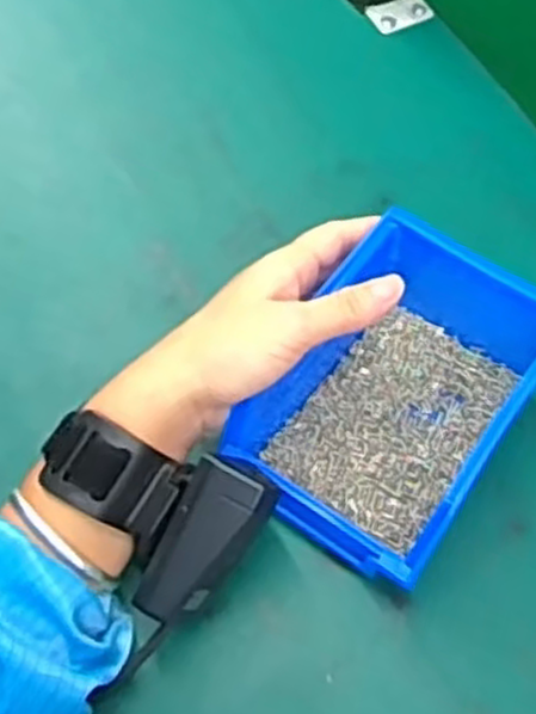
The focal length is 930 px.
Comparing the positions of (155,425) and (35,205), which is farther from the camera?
(35,205)

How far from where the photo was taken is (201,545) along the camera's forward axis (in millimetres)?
383

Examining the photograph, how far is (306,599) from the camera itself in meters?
0.422

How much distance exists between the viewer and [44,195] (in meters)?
0.541

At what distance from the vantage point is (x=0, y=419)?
478 millimetres

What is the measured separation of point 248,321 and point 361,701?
17.0 centimetres

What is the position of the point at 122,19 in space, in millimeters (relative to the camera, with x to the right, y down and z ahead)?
(-92, -217, 605)

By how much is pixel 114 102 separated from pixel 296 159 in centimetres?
11.8

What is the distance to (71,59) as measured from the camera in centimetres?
58.8

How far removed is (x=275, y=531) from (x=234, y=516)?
5.6 centimetres

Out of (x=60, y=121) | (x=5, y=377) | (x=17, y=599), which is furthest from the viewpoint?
(x=60, y=121)

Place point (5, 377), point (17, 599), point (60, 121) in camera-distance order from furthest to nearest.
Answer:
point (60, 121)
point (5, 377)
point (17, 599)

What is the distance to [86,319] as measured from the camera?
50.1 centimetres

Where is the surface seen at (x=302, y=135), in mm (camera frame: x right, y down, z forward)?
(21, -133, 556)

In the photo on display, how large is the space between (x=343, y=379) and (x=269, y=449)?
0.175 feet

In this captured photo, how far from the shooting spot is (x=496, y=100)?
1.851 feet

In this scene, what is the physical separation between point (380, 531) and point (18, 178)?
0.955ft

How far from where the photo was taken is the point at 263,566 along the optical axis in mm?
428

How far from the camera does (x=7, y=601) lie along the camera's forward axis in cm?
37.4

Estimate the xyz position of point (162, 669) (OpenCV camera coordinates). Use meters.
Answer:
(-0.044, 0.134, 0.412)

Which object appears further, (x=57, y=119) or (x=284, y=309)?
(x=57, y=119)

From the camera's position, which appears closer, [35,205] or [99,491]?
[99,491]

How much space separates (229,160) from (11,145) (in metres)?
0.127
